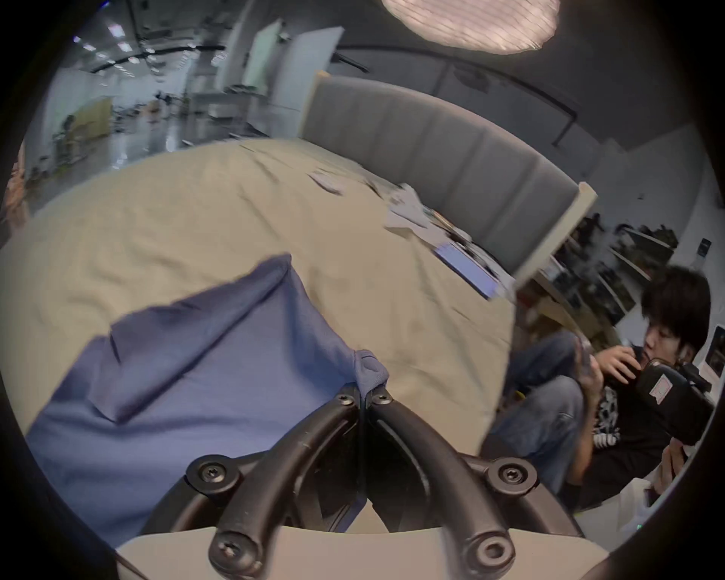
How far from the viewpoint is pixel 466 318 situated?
358 millimetres

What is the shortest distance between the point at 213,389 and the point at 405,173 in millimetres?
732

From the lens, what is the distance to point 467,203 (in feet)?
1.838

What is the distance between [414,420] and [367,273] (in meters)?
0.283

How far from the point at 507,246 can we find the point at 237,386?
27.25 inches

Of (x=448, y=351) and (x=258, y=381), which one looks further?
(x=448, y=351)

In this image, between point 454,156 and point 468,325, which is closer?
point 468,325

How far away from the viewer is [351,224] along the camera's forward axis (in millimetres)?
431

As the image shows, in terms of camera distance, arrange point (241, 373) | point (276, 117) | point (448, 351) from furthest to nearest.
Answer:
point (276, 117), point (448, 351), point (241, 373)

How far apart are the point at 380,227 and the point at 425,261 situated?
124mm

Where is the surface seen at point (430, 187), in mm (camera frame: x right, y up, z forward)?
(212, 325, 607)

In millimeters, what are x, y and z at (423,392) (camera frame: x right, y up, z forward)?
(72, -120, 231)

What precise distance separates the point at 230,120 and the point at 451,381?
18.363ft

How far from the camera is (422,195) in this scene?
635 millimetres

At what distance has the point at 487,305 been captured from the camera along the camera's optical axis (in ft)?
1.357

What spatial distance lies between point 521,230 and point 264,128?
12.415 ft

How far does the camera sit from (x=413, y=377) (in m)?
0.241

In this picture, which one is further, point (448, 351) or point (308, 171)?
point (308, 171)

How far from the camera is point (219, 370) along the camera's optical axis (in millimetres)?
157

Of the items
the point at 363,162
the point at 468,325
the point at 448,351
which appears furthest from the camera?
the point at 363,162

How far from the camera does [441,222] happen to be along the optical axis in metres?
0.598

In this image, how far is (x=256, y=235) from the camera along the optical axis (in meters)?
0.313

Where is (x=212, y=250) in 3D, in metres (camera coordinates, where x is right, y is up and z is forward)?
(-0.217, 0.058, 0.259)
